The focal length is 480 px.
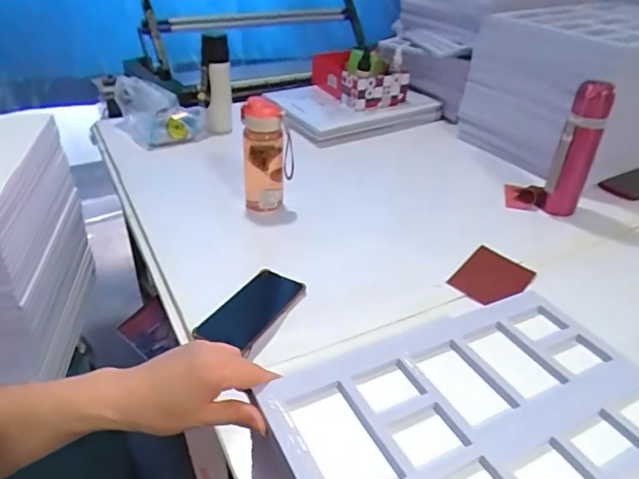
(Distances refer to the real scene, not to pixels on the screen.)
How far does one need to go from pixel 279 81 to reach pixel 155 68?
0.421m

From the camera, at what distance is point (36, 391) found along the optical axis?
386 millimetres

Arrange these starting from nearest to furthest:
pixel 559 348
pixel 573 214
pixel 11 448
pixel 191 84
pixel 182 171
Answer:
pixel 11 448 < pixel 559 348 < pixel 573 214 < pixel 182 171 < pixel 191 84

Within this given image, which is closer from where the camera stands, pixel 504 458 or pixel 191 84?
pixel 504 458

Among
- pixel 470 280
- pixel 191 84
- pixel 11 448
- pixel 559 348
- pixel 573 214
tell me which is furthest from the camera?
pixel 191 84

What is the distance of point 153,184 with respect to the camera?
3.686 ft

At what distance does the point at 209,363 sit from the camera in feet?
1.271

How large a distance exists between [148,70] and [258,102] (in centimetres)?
92.0

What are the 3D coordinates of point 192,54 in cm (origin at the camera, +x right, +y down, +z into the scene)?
(-48.5, -70.5, 181.6)

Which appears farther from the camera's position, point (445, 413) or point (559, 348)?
point (559, 348)

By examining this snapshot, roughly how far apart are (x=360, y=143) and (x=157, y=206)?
569mm

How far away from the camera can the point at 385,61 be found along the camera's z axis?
133.0 cm

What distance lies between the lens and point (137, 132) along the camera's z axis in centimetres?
115.4

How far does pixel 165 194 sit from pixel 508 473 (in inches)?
36.85

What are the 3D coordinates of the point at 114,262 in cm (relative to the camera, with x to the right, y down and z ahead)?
(-88.1, 9.6, 204.5)

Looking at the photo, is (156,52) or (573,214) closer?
(573,214)

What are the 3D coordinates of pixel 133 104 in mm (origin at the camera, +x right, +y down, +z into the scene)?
(-461, -336, 1181)

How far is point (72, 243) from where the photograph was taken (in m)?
0.898

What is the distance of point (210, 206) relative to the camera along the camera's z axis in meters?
0.995

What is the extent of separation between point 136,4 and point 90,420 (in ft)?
5.252

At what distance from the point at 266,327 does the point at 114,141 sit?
77.9 cm

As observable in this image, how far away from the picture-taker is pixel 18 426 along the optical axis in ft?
1.203

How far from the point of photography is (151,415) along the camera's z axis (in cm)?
36.9
